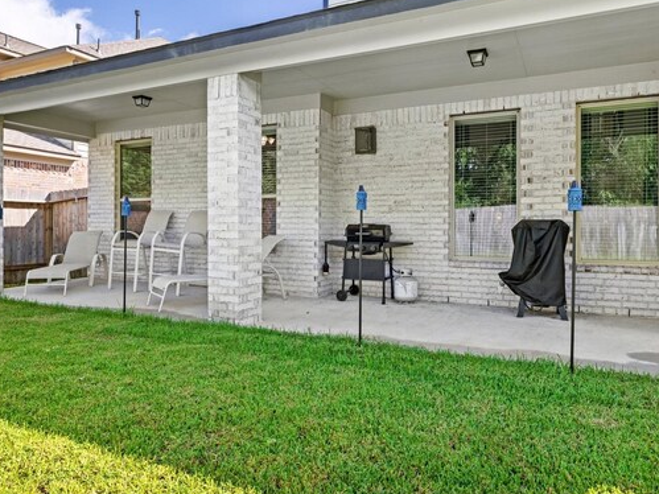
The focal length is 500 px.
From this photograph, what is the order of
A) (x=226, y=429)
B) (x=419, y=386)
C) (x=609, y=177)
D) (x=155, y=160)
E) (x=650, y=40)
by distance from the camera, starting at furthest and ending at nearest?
(x=155, y=160) → (x=609, y=177) → (x=650, y=40) → (x=419, y=386) → (x=226, y=429)

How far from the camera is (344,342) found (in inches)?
163

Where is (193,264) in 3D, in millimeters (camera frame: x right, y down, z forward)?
(-2151, 279, 8042)

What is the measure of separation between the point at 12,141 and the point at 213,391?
1050 centimetres

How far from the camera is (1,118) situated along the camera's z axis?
7049 mm

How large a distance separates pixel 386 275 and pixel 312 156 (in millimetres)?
1914

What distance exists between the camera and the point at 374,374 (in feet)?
10.9

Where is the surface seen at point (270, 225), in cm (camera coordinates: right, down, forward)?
(-89, -33, 757)

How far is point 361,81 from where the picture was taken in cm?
610

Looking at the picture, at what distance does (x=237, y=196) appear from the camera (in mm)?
4816

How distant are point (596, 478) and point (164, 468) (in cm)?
177

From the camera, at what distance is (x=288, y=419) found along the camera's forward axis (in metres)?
2.62

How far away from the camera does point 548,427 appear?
248 centimetres

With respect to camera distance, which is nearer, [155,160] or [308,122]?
[308,122]

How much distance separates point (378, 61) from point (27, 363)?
4.18m

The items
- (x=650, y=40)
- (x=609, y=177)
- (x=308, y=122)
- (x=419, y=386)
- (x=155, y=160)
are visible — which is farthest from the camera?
(x=155, y=160)

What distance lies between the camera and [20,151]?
11024mm

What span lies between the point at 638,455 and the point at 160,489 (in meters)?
2.02

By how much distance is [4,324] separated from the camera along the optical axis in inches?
195

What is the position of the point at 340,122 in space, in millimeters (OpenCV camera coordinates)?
(153, -1765, 7070)

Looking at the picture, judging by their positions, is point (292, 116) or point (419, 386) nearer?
point (419, 386)

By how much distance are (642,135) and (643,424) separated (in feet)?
13.4

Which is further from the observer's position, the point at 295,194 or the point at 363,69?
the point at 295,194
